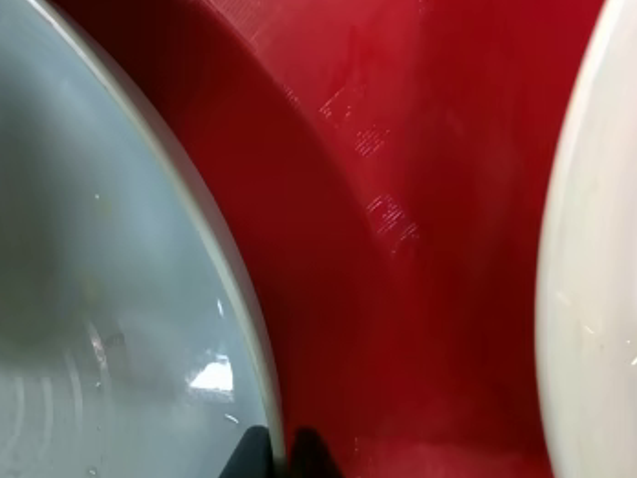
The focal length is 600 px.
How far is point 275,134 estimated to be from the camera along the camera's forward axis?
8.9 cm

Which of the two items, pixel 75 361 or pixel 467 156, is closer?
pixel 467 156

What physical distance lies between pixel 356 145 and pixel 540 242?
0.029 m

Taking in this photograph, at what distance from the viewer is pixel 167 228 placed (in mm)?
96

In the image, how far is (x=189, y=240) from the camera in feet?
0.315

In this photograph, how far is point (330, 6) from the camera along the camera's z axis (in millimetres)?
82

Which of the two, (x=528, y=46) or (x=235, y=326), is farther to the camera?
(x=235, y=326)

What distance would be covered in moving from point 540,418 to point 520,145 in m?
0.042

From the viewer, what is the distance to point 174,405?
10.7 centimetres

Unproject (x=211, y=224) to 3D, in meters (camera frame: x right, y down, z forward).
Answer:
(-0.017, -0.002, 0.095)

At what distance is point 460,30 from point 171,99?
0.144ft

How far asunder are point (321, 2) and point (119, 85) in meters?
0.034

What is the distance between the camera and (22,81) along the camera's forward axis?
9.5 cm

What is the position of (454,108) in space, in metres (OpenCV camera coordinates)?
(0.018, -0.018, 0.082)

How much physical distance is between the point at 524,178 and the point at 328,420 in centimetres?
5.1

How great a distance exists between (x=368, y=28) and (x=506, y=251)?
3.7 centimetres

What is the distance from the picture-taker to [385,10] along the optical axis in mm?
80

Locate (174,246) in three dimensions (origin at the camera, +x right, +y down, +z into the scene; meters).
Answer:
(-0.024, 0.001, 0.097)

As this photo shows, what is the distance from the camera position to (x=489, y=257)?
3.43 inches

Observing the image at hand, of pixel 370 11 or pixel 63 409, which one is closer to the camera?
pixel 370 11

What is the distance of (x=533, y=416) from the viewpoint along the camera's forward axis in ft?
0.305
